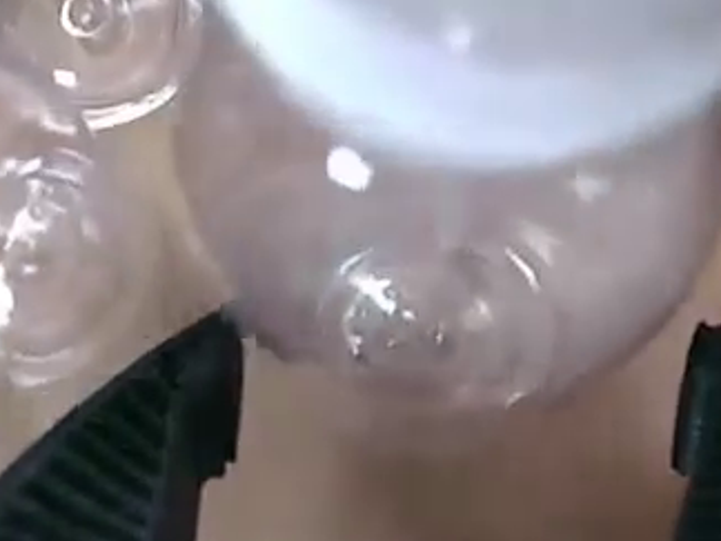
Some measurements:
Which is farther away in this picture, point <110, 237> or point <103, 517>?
point <110, 237>
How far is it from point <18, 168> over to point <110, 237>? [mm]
roughly 20 mm
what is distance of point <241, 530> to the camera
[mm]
roughly 152 mm
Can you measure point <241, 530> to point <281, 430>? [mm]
roughly 16 mm
